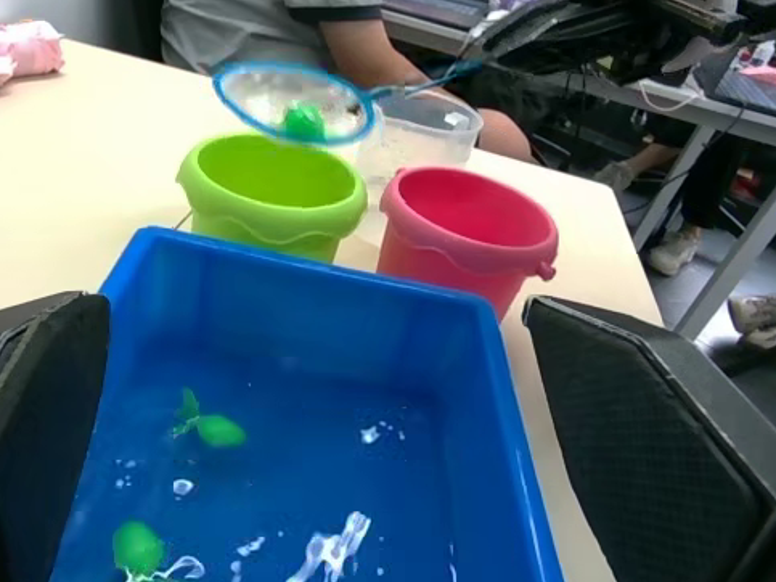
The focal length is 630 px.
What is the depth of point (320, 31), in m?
0.97
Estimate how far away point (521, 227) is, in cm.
39.3
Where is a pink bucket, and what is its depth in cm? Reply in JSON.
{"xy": [486, 248], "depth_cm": 35.4}
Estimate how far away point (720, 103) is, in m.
1.13
